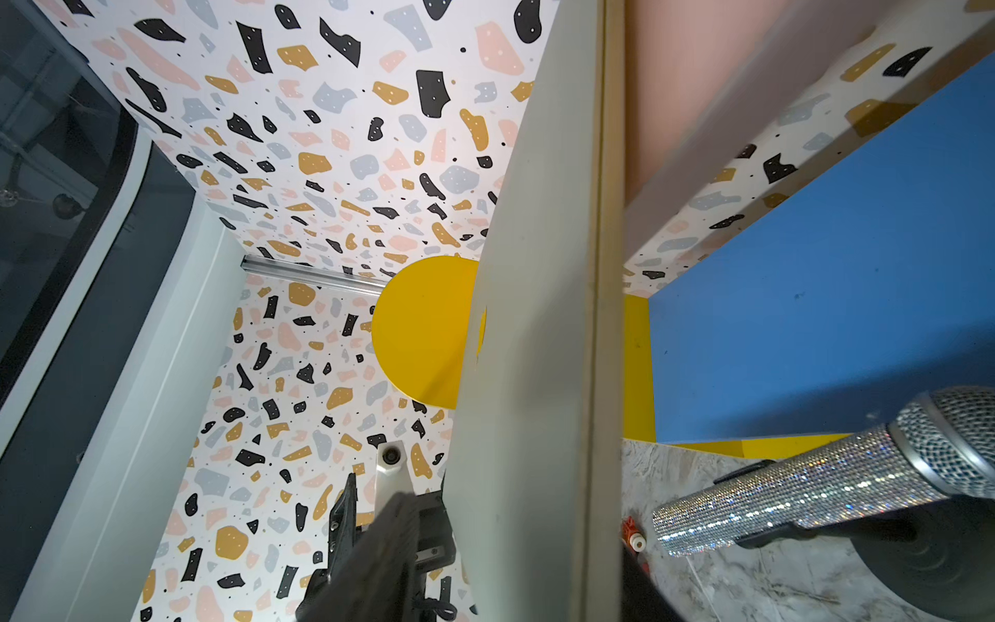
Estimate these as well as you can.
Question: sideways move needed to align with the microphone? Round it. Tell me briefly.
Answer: 22 cm right or so.

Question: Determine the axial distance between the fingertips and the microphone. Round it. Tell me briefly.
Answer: Around 8 cm forward.

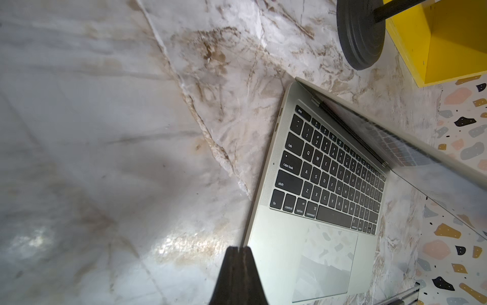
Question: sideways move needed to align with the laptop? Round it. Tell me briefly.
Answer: 12 cm right or so.

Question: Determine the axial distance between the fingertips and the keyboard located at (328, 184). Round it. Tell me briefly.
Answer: Around 12 cm forward.

